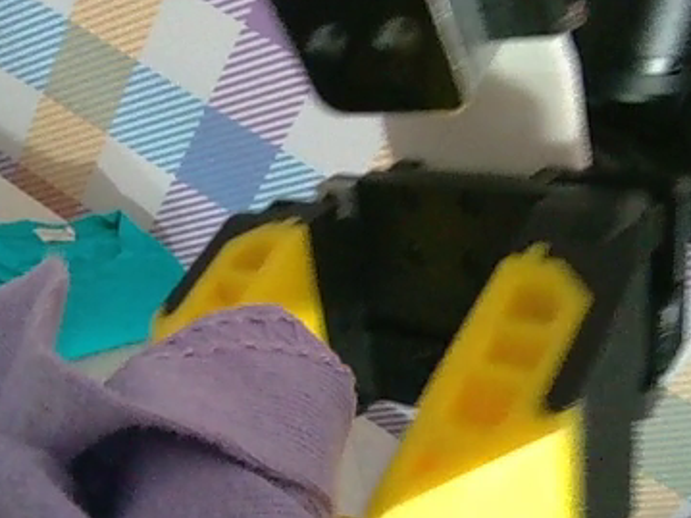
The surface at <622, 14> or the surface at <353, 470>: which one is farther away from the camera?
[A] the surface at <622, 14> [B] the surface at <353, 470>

B

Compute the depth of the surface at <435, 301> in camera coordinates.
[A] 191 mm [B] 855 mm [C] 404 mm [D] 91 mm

A

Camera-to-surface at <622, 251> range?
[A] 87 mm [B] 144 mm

B

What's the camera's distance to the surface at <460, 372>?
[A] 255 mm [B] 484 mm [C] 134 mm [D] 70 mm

C

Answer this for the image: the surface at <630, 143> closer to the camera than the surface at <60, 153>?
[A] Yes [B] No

A

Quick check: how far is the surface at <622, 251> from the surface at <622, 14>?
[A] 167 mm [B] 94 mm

B

